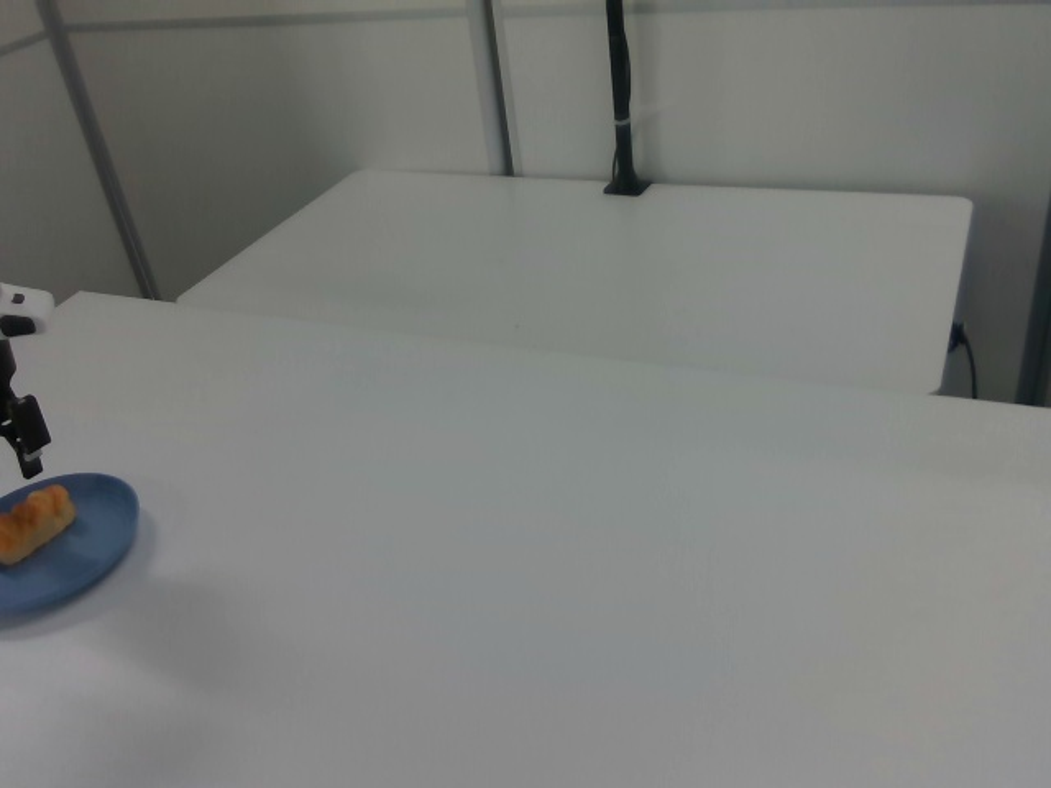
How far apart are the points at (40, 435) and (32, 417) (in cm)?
2.6
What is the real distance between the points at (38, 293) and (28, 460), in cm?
18.5
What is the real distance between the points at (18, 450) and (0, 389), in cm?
7.0
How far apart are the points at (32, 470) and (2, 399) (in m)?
0.09
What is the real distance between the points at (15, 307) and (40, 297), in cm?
3.5
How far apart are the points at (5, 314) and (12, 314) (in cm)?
0.6
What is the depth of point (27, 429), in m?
1.06
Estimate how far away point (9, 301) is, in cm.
103.2
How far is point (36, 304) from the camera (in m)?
1.04
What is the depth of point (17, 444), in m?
1.08
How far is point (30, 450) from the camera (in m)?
1.07
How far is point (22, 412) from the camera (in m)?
1.05
